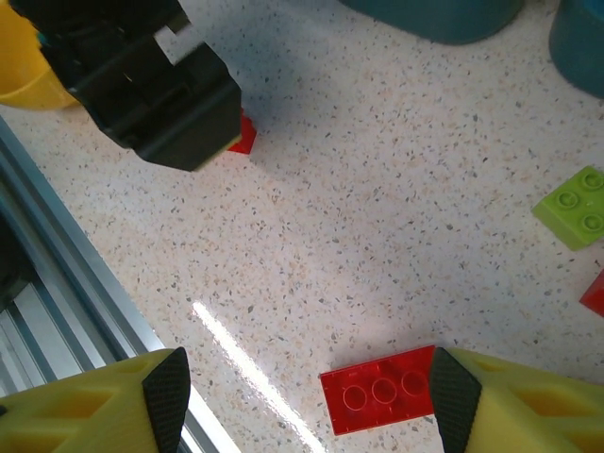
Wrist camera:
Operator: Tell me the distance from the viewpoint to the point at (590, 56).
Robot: 18.9 centimeters.
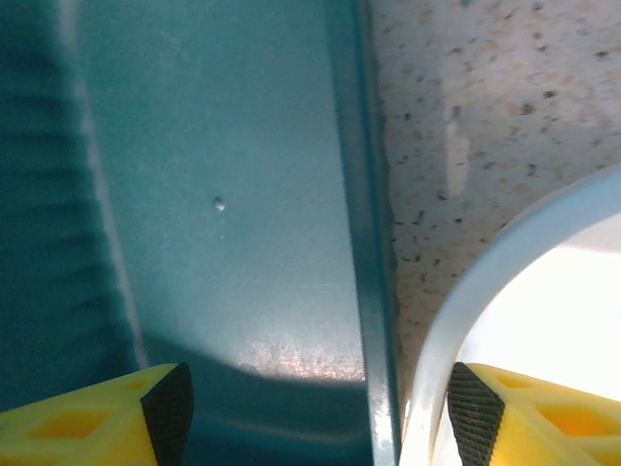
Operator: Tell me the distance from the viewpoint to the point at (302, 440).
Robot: 17.2 centimeters.
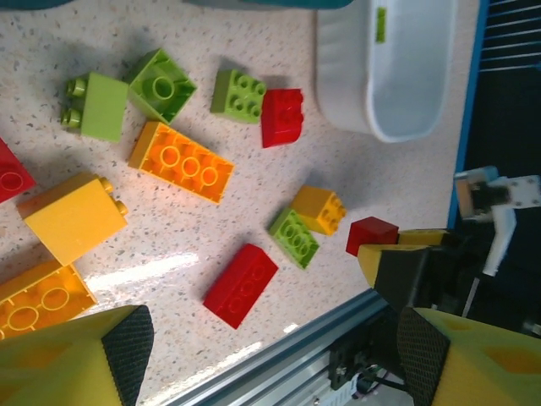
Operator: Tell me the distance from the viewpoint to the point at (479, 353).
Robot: 6.4 centimeters.
